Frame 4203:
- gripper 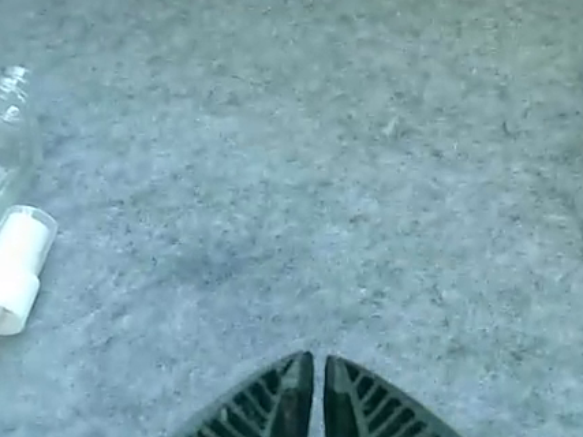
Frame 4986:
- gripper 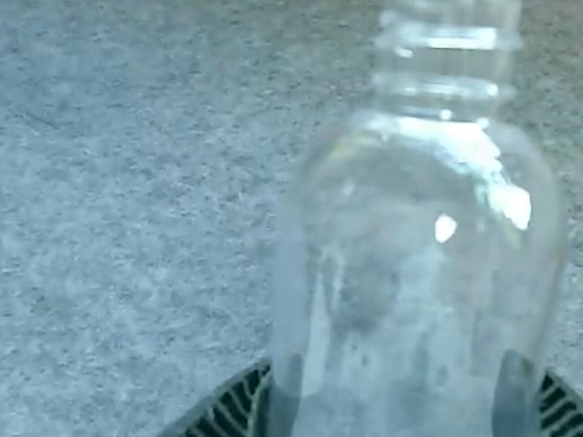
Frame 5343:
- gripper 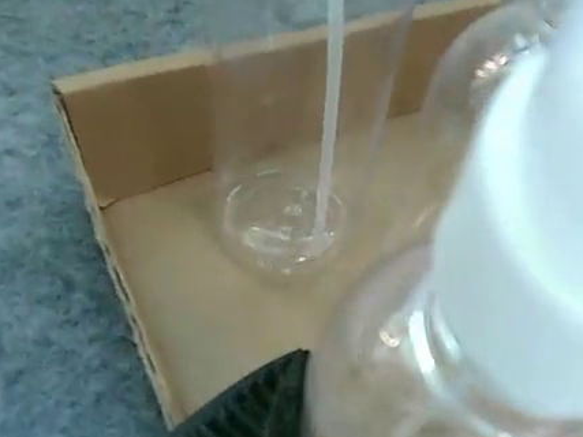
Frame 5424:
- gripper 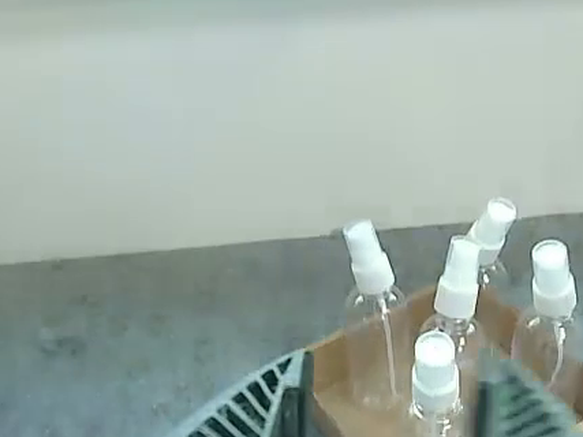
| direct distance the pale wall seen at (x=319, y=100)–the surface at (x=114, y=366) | 26.4 cm |
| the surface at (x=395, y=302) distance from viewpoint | 36.6 cm |
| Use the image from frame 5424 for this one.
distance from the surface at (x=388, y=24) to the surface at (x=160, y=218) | 26.7 cm |
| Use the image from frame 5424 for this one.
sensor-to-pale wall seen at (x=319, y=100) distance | 51.3 cm |
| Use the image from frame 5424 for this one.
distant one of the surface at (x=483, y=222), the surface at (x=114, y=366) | The surface at (x=114, y=366) |
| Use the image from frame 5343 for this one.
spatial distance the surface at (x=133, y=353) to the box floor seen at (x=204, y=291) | 2.4 cm |
